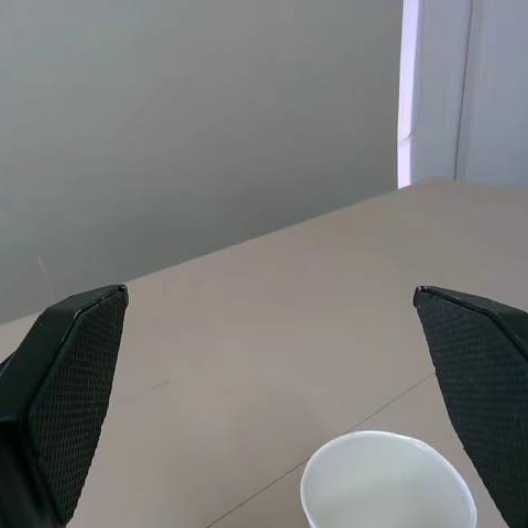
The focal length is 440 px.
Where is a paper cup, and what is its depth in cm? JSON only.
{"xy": [371, 479], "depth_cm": 22.9}
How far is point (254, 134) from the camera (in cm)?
85.9
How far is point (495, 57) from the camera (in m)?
0.942
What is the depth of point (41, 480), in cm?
6.2
